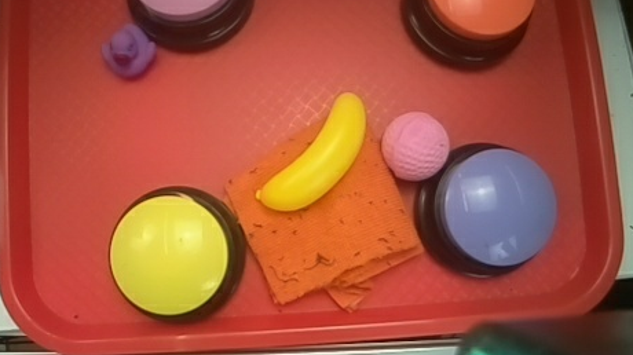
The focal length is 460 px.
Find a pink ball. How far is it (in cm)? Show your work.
Location: (414, 146)
Opposite edges: (390, 122), (438, 170)
Apparent size = √((438 − 390)² + (170 − 122)²) = 68 px
Actual size ≈ 4.1 cm
Depth = focal length × actual size / apparent size = 460 × 4.1 / 68 = 27.7 cm
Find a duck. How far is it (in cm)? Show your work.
Location: (125, 51)
Opposite edges: (112, 70), (147, 35)
Apparent size = √((147 − 112)² + (70 − 35)²) = 49 px
Actual size ≈ 3.3 cm
Depth = focal length × actual size / apparent size = 460 × 3.3 / 49 = 31.0 cm
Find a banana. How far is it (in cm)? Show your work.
Location: (317, 154)
Opposite edges: (277, 209), (365, 109)
Apparent size = √((365 − 277)² + (209 − 109)²) = 133 px
Actual size ≈ 8.3 cm
Depth = focal length × actual size / apparent size = 460 × 8.3 / 133 = 28.7 cm
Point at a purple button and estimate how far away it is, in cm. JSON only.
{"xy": [498, 209], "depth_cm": 26.9}
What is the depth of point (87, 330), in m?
0.29
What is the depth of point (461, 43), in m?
0.29
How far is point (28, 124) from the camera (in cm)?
30.0
